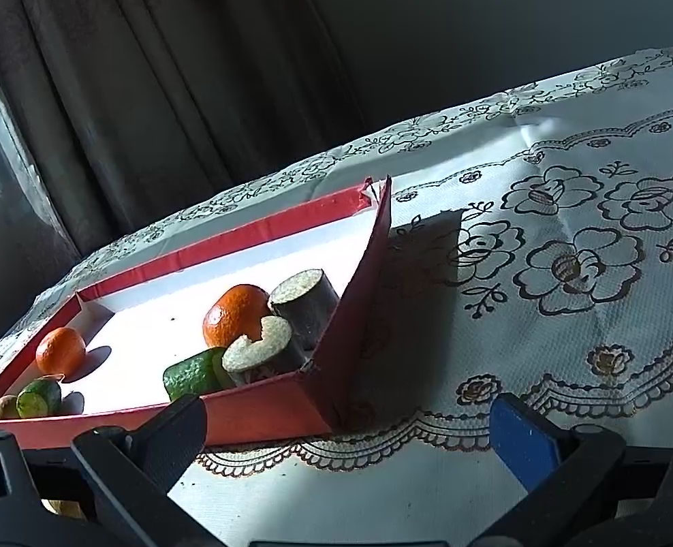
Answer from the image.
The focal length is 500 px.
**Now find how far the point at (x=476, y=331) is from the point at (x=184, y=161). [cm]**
approx 84.9 centimetres

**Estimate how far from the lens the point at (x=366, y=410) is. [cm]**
Approximately 20.9 centimetres.

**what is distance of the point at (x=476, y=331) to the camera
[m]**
Approximately 0.221 metres.

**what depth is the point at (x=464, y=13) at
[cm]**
The depth is 110.6 centimetres.

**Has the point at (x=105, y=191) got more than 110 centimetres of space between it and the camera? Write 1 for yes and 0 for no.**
0

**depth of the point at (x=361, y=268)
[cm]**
Somewhere near 25.1 centimetres.

